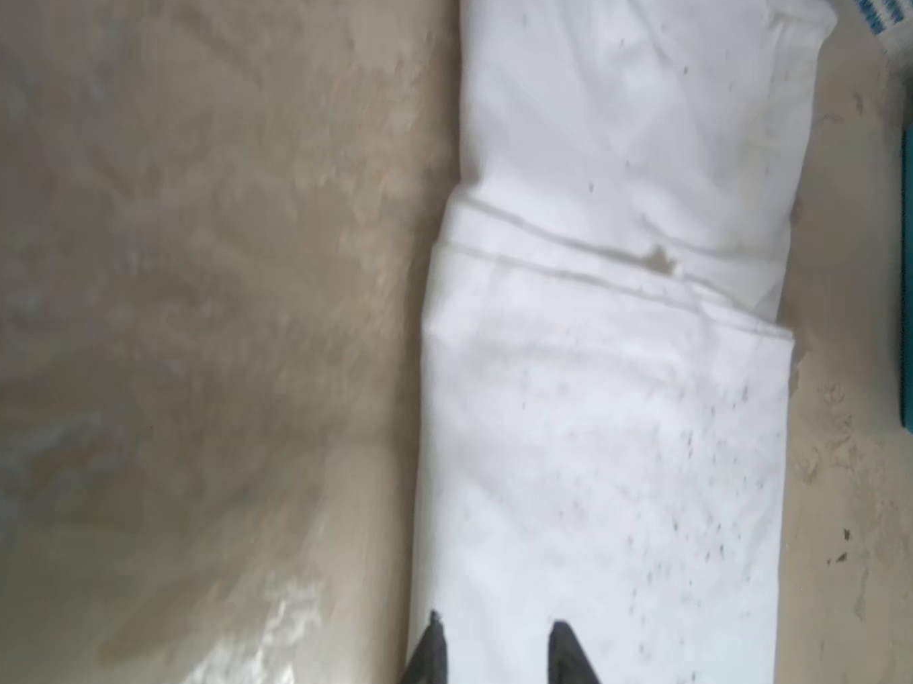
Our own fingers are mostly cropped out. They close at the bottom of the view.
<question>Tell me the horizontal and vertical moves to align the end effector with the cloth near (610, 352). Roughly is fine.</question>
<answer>Right: 2 inches, up: 1 inch</answer>
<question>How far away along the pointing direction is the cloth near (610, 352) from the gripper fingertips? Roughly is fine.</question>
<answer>4 inches</answer>
